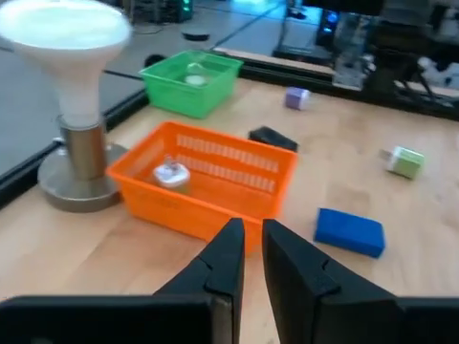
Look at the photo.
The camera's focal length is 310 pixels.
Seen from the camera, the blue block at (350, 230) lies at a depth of 28.9 centimetres.
